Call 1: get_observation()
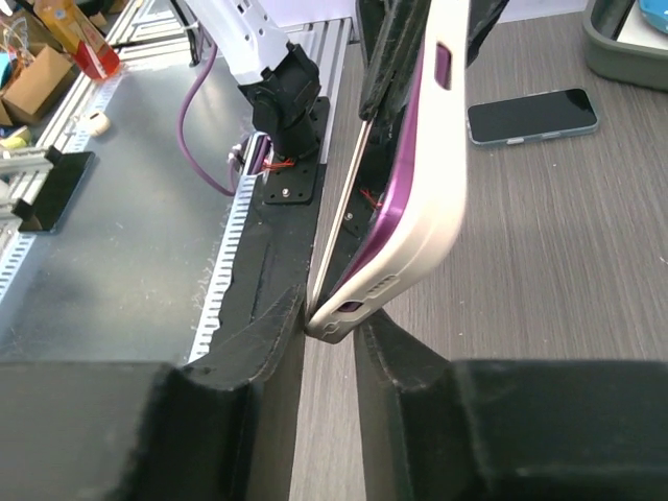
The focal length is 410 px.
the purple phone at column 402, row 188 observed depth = 0.08 m
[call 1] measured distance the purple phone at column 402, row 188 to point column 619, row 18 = 0.66 m
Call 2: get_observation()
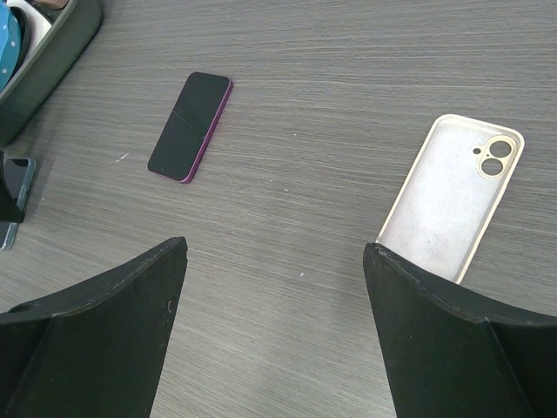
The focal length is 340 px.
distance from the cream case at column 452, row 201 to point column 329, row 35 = 0.24 m
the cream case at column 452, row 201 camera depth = 0.30 m
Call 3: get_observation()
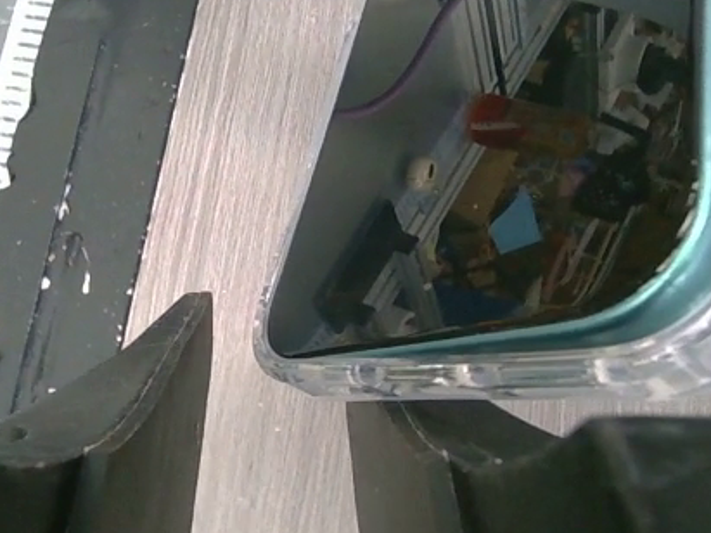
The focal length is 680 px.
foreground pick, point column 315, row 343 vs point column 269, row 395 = point column 315, row 343
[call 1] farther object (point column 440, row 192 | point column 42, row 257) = point column 42, row 257
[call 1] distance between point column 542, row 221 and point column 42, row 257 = 0.69 m
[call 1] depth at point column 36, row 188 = 0.70 m
